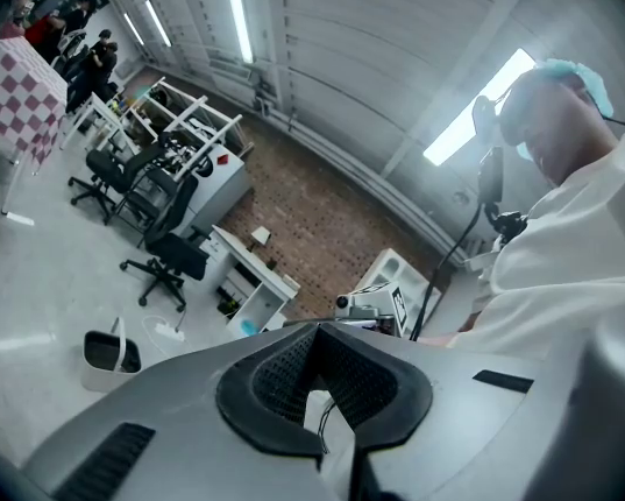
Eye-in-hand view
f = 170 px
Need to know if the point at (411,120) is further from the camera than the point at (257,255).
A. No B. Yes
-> A
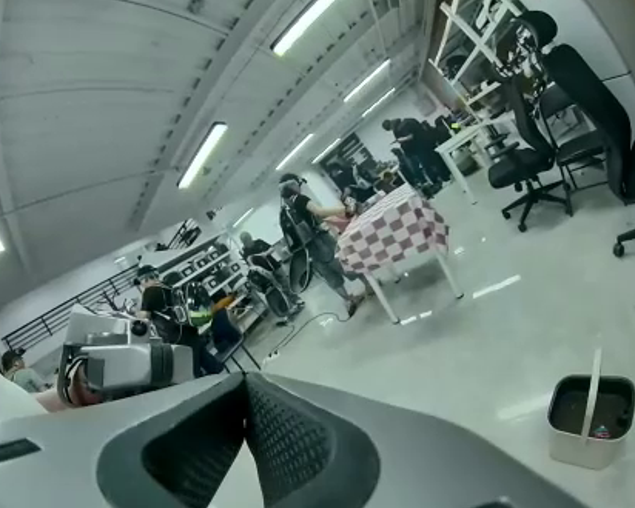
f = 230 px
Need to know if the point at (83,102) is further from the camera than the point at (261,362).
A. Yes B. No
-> B
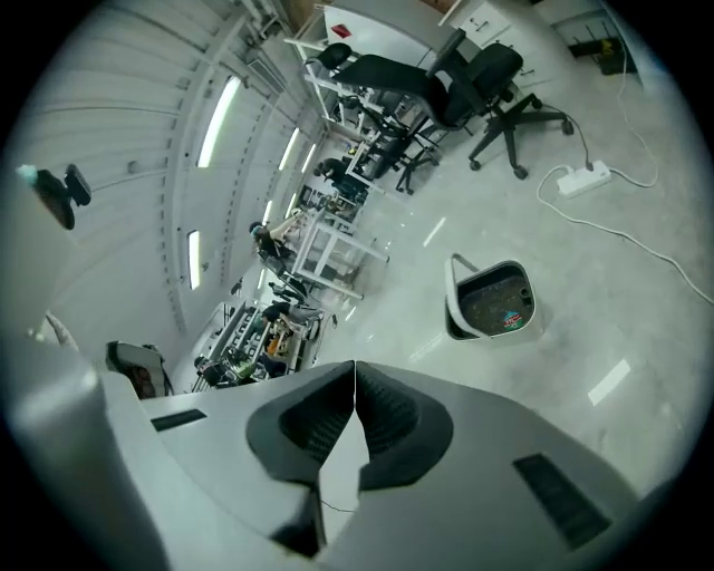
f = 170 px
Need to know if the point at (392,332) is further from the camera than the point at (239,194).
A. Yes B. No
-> B
